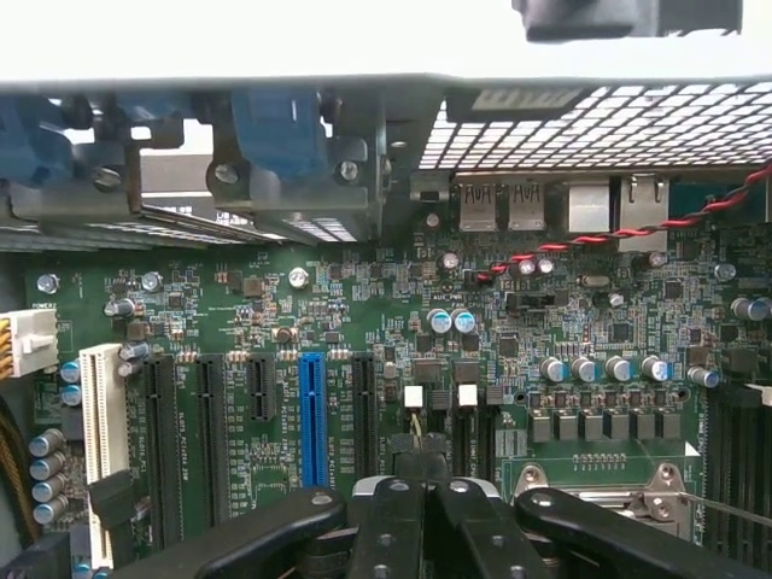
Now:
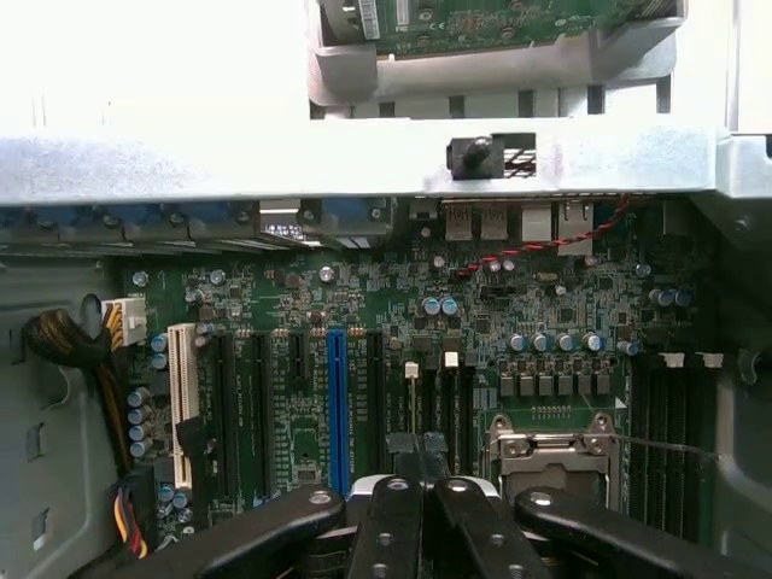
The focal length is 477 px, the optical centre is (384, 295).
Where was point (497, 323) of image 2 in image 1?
[528, 344]
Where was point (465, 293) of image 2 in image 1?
[484, 304]
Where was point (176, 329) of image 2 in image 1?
[91, 354]
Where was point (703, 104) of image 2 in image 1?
out of view
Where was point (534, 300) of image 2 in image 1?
[578, 313]
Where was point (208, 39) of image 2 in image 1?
out of view
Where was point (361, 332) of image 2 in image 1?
[345, 355]
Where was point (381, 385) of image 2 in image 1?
[373, 426]
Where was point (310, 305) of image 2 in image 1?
[277, 320]
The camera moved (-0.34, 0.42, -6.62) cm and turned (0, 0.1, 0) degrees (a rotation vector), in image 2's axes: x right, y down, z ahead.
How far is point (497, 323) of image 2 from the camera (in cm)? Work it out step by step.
Same point in image 1: (528, 344)
Lens distortion: small
Without the rotation = (528, 344) rotated by (0, -0.1, 0) degrees = (527, 344)
Disparity in x = 527 - 497 = 30 px
Pixels from centre = 527 - 384 = 143 px
Depth = (focal length * move right - pixels from centre * move ahead) / disparity = (477 * (-0.34) - 143 * (-6.62)) / 30 = (-162.18 - (-946.66)) / 30 = 784.48 / 30 = 26.1 cm
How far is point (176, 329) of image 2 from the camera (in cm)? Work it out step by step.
Same point in image 1: (91, 354)
Lens distortion: small
Without the rotation = (91, 354) rotated by (0, -0.1, 0) degrees = (90, 354)
Disparity in x = 90 - 176 = -86 px
Pixels from centre = 90 - 384 = -294 px
Depth = (focal length * move right - pixels from centre * move ahead) / disparity = (477 * (-0.34) - (-294) * (-6.62)) / (-86) = (-162.18 - 1946.28) / (-86) = -2108.46 / (-86) = 24.5 cm
